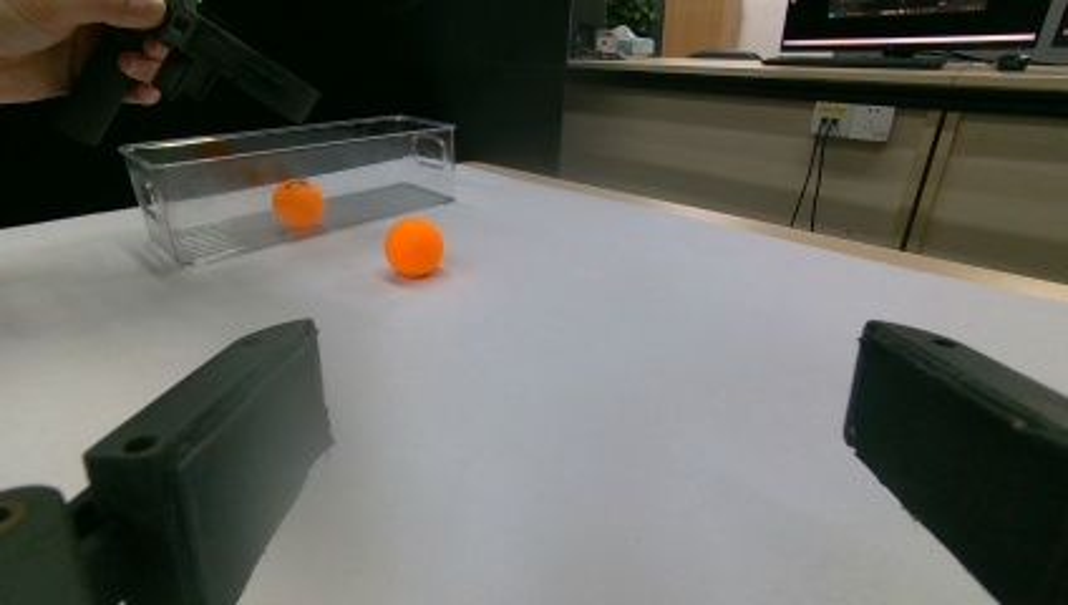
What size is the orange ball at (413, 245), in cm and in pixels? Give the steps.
Physical span ≈ 3.9 cm
Opposite edges: (413, 218), (413, 276)
Span in pixels = 276 - 218 = 58 px
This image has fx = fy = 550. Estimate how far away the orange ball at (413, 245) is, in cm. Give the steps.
Distance from the camera = focal length * physical span / span in pixels = 550 * 3.9 / 58 = 37.0 cm
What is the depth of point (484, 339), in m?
0.297
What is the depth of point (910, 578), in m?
0.165
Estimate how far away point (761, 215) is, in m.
1.545
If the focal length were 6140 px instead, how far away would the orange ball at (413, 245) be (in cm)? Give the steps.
Distance from the camera = focal length * physical span / span in pixels = 6140 * 3.9 / 58 = 412.9 cm
